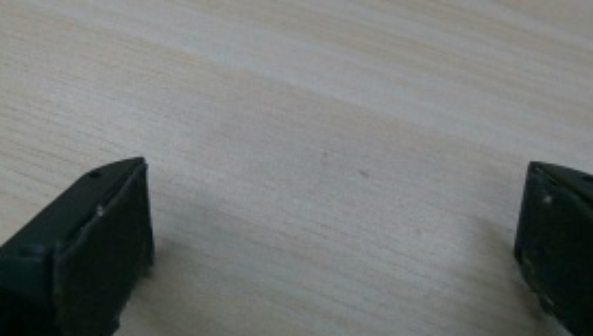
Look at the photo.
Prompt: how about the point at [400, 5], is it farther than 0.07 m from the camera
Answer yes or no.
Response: yes

